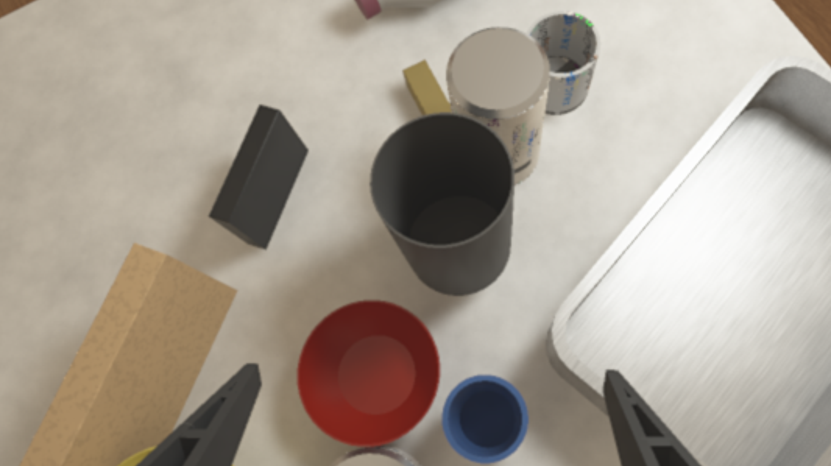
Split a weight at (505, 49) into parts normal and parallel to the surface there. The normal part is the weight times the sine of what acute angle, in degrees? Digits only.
90
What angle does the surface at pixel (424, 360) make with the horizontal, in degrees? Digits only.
51
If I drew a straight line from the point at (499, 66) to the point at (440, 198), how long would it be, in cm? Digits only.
13
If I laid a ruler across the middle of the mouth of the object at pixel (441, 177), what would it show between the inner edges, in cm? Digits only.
8
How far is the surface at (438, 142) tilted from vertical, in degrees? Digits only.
0
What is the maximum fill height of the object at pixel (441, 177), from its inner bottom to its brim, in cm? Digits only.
13
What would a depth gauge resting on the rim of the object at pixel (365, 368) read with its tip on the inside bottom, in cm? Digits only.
3
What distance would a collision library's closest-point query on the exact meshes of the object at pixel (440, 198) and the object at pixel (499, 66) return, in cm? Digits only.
1
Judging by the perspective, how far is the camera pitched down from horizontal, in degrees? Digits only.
70
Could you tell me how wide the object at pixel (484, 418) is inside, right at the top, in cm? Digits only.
5
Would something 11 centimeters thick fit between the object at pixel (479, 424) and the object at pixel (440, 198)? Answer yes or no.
No
